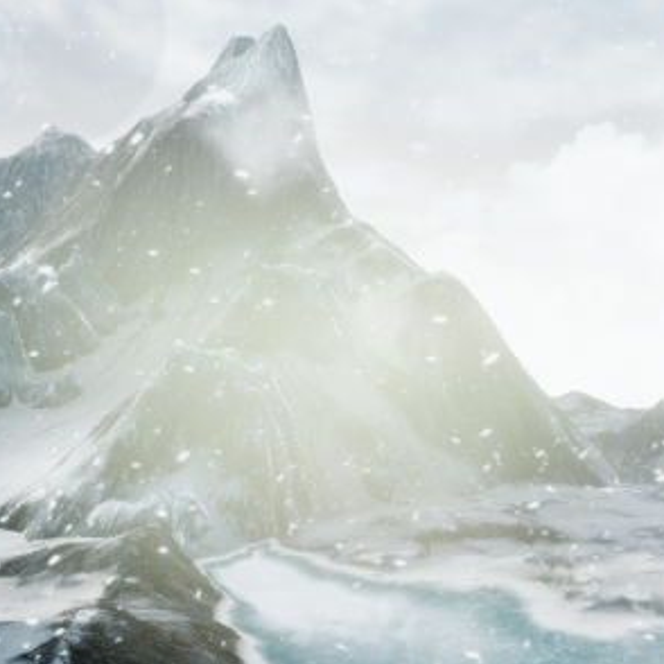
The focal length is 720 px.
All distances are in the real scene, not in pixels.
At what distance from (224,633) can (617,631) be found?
7565mm

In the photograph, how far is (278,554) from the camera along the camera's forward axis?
2139cm

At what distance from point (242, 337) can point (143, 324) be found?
34.2 feet

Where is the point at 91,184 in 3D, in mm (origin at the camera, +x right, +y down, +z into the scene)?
(-15825, -10162, 53968)

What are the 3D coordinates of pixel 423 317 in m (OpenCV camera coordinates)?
(4.84, -0.72, 36.63)

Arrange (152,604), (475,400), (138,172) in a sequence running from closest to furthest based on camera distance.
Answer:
(152,604) < (475,400) < (138,172)

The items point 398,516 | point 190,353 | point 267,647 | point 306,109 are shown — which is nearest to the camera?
point 267,647

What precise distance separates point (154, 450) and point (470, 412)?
47.5ft

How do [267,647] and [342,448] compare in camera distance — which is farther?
[342,448]

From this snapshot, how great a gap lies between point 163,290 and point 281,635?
32.4 m

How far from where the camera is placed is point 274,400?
27678 mm

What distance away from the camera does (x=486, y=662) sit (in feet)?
42.7

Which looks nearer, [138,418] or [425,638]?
[425,638]

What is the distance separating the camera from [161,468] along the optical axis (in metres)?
24.5

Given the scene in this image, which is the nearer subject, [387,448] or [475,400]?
[387,448]

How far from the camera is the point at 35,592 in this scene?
15.8 metres

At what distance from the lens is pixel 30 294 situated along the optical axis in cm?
4067

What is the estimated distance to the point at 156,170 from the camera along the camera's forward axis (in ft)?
167

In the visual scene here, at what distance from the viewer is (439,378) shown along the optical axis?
3394 centimetres

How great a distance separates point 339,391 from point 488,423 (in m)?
7.28

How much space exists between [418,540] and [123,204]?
115 ft

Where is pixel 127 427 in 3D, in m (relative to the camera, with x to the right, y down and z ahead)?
(-6.32, 3.13, 25.40)

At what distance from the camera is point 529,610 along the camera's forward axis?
1525 centimetres
